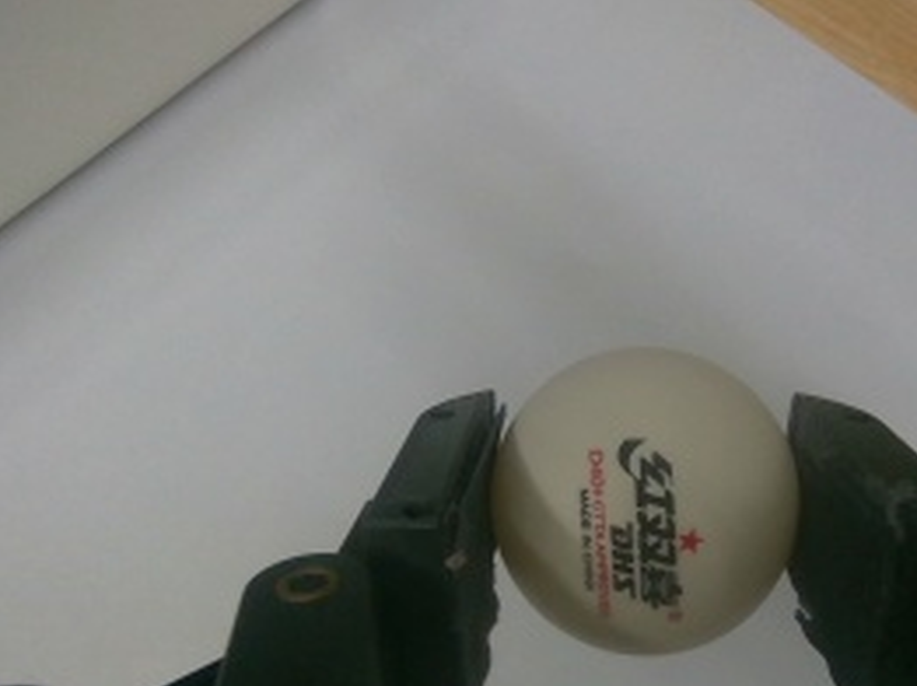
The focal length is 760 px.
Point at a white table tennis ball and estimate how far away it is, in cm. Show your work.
Position in the image: (645, 484)
Edge pixels: (495, 502), (796, 502)
Size in the image = 796 - 495 = 301 px
True size ≈ 3.6 cm
Depth = focal length * true size / size in the image = 760 * 3.6 / 301 = 9.1 cm
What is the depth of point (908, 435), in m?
0.255
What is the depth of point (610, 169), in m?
0.284
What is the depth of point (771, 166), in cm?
28.5
